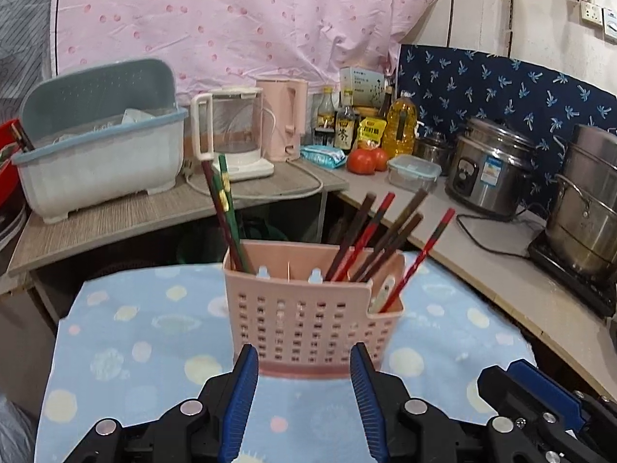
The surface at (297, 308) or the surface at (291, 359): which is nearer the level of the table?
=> The surface at (291, 359) is lower.
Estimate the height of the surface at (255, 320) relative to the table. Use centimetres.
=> Its height is 8.8 cm.
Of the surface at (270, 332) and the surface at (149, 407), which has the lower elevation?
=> The surface at (149, 407) is lower.
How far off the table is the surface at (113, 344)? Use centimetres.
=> It's 0.0 cm up.
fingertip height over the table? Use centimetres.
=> The drop is 20.2 cm.
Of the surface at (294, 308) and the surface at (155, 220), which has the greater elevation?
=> It's the surface at (294, 308).
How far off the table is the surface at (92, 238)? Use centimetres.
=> Its height is 5.8 cm.
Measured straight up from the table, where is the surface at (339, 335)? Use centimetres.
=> Its height is 7.5 cm.
